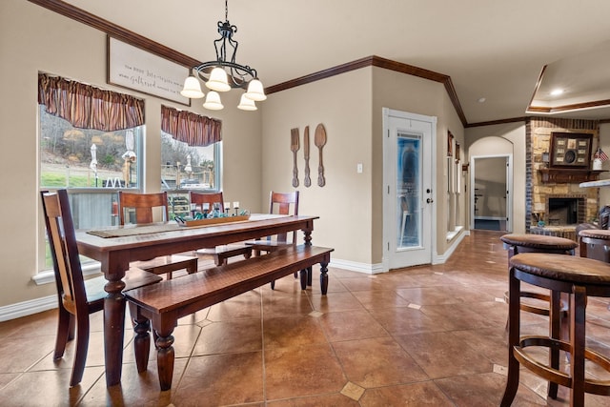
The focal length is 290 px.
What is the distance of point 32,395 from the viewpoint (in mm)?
1449

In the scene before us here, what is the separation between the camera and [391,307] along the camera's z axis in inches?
102

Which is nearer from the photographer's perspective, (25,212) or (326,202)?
(25,212)

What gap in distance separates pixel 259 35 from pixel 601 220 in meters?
4.38

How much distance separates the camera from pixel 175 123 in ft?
11.7

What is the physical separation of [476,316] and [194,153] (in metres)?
3.62

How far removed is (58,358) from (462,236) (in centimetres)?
699

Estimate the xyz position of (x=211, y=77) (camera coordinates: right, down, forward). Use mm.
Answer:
(-670, -898, 2072)

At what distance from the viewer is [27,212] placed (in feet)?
7.99

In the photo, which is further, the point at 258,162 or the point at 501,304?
the point at 258,162

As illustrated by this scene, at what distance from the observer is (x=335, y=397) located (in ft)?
4.74

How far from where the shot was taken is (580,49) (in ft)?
11.2

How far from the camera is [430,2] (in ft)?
8.37

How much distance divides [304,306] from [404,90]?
9.98ft

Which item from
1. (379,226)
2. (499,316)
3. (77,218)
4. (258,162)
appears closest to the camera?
(499,316)

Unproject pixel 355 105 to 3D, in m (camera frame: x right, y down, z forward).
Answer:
(0.64, -1.26, 3.74)

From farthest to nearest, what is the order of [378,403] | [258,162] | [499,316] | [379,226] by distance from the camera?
[258,162]
[379,226]
[499,316]
[378,403]

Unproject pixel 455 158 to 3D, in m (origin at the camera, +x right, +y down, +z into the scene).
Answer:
(2.96, -0.88, 5.71)

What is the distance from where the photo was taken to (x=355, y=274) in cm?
358

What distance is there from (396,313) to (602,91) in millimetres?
6133

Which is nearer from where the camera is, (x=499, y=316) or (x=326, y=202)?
(x=499, y=316)

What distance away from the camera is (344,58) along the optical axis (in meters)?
3.59

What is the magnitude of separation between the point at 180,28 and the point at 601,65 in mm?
5607
